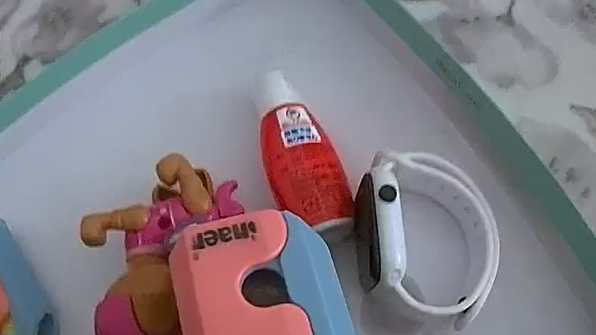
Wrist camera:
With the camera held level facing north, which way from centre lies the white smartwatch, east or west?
east
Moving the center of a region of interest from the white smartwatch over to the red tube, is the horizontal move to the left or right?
left
